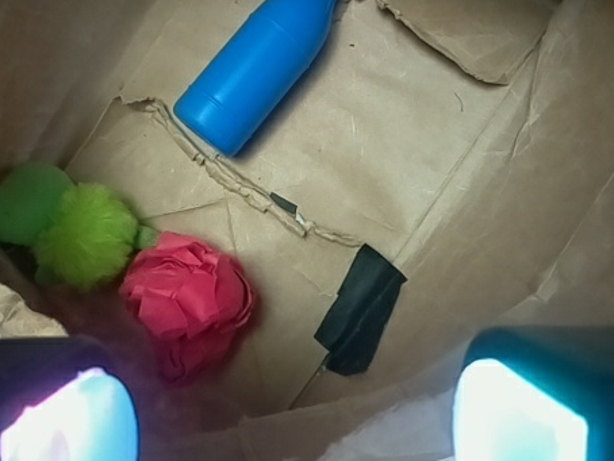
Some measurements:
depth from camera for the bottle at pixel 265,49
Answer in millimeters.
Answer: The depth is 180mm.
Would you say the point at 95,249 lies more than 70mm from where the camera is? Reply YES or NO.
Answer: YES
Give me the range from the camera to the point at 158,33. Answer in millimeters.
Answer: Somewhere near 207mm.
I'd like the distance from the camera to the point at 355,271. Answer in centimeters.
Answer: It's roughly 20.4cm from the lens.
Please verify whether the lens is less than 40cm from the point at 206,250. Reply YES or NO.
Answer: YES
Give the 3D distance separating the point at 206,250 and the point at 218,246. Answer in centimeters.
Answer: Just about 1.7cm.
